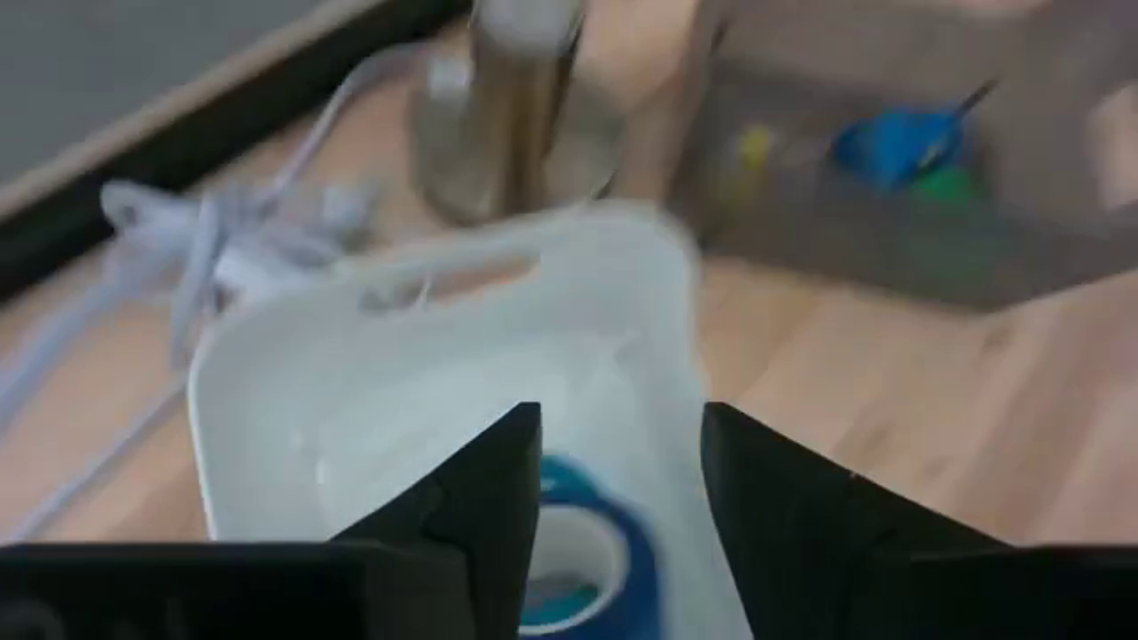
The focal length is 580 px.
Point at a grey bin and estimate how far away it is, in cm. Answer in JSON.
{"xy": [801, 63], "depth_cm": 29.9}
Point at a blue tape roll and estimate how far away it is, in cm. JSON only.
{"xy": [607, 610], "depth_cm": 16.1}
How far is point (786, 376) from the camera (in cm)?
24.8
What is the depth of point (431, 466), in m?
0.209
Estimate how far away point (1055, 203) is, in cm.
27.5
